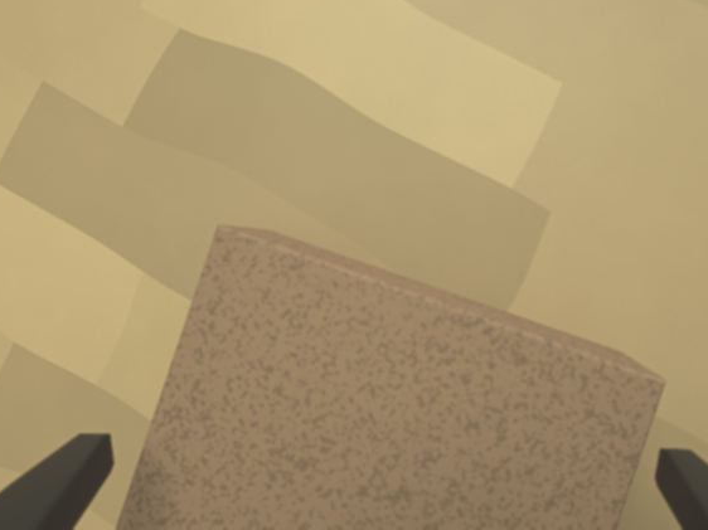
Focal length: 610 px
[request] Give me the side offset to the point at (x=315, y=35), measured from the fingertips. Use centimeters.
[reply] 2.1cm left
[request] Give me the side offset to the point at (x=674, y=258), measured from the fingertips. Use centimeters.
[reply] 7.4cm right
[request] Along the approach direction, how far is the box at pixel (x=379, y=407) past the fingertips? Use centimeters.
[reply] 1.3cm
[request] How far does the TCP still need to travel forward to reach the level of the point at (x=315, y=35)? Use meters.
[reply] 0.081m
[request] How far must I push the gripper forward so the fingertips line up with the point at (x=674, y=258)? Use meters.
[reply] 0.051m
